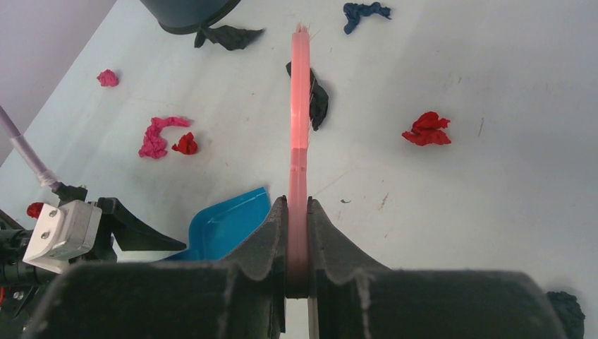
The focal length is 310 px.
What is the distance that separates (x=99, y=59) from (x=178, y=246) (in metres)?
0.536

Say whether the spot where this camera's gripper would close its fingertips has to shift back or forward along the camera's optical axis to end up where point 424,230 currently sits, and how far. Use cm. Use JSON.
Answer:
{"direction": "forward", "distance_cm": 18.1}

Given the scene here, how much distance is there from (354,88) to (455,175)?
0.583 ft

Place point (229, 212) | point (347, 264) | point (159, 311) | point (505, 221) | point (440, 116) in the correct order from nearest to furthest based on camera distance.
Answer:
point (159, 311)
point (347, 264)
point (505, 221)
point (440, 116)
point (229, 212)

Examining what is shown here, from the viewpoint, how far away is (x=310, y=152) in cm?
41.2

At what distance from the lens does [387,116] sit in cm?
39.3

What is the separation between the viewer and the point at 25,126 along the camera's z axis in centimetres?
73.1

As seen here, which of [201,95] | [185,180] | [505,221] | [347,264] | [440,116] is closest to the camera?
[347,264]

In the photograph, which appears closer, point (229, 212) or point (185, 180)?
point (229, 212)

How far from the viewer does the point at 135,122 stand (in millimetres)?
558

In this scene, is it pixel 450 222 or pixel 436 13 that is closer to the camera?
pixel 450 222

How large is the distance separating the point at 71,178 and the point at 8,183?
18.8cm

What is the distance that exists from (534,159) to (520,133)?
1.26 inches

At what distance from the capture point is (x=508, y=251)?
29.8cm

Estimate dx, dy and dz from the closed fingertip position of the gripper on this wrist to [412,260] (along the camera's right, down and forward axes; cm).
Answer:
(12.0, 8.0, 17.4)

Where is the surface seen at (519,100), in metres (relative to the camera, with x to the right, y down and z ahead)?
(0.251, -0.079, 0.346)

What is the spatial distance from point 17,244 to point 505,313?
41.0cm

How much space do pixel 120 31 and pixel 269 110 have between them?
0.490m

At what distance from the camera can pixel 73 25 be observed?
29.54 inches

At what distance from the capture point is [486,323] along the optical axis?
3.0cm

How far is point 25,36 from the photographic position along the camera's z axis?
26.86 inches

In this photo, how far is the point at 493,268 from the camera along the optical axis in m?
0.297

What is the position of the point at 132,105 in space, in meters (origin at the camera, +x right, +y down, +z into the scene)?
(-0.325, -0.123, 0.579)

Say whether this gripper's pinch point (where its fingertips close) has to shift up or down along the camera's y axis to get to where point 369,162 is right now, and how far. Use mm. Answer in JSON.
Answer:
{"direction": "up", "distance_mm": 25}

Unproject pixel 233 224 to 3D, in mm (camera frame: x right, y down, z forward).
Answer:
(-93, 75, 411)

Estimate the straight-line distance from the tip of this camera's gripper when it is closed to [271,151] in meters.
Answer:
0.290

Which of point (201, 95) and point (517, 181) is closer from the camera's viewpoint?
point (517, 181)
